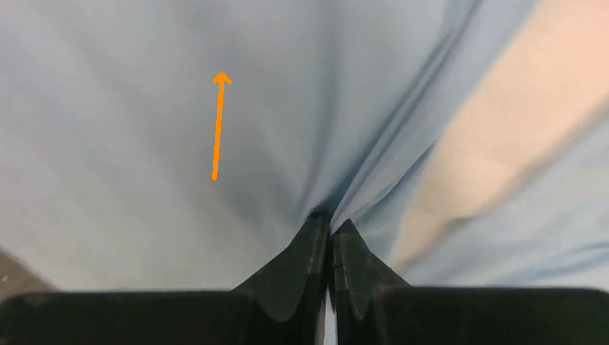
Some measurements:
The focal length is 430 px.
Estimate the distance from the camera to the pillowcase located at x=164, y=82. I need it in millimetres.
Approx. 178 mm.
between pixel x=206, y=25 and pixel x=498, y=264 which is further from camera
Pixel x=498, y=264.
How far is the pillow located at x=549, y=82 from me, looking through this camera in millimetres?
Approx. 186 mm.
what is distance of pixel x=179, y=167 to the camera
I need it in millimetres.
Approx. 196 mm.
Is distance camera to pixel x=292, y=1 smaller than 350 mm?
Yes.
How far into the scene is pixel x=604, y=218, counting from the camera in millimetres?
Approx. 208 mm.
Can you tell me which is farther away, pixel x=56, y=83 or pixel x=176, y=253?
Pixel x=176, y=253.
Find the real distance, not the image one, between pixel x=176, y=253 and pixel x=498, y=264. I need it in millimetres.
Approx. 163 mm.
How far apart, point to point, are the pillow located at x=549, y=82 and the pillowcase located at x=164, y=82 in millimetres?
Approx. 169 mm.
